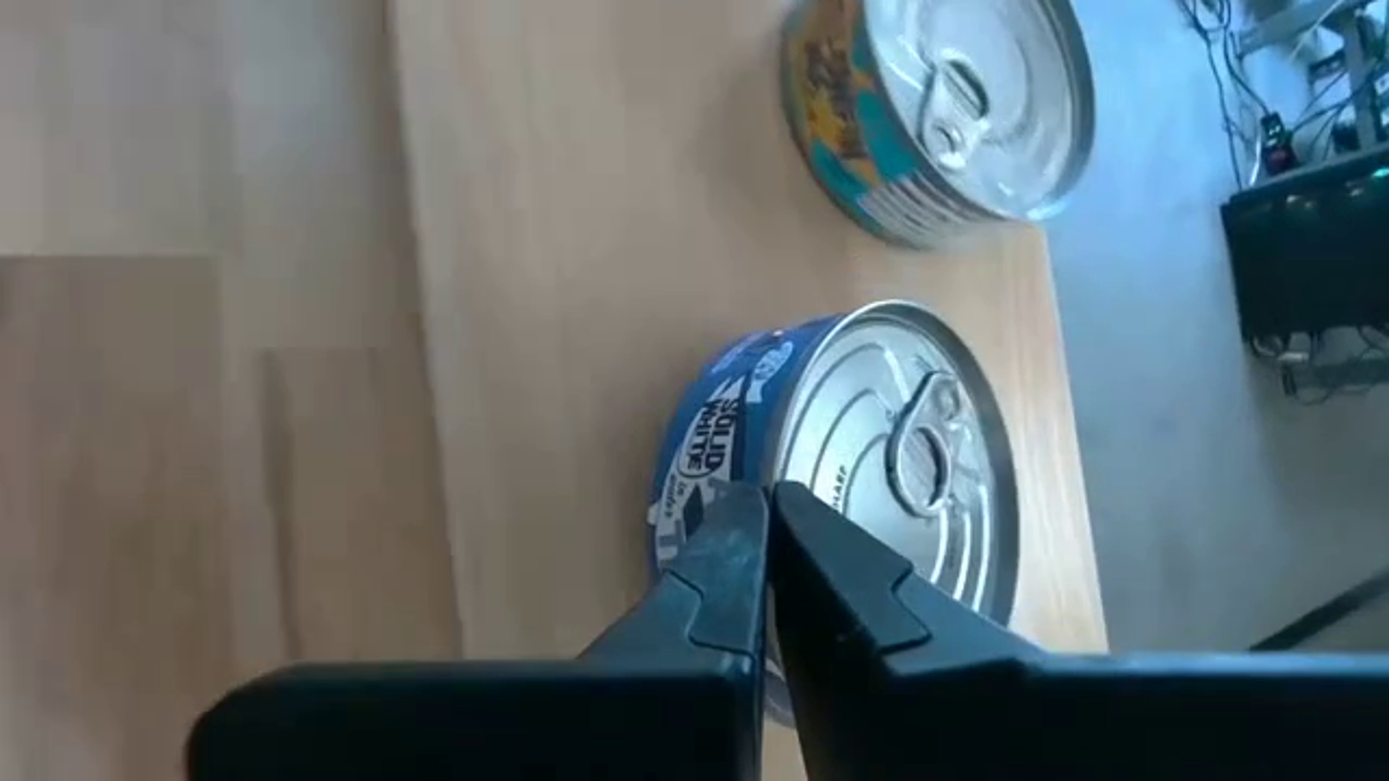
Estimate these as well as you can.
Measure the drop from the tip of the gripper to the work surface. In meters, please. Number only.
0.050
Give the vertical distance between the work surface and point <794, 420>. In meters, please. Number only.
0.047
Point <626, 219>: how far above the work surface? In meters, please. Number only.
0.000
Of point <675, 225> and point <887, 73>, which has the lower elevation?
point <675, 225>
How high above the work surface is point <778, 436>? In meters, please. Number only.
0.048
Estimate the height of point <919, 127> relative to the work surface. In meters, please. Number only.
0.032
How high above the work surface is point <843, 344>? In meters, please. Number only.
0.046
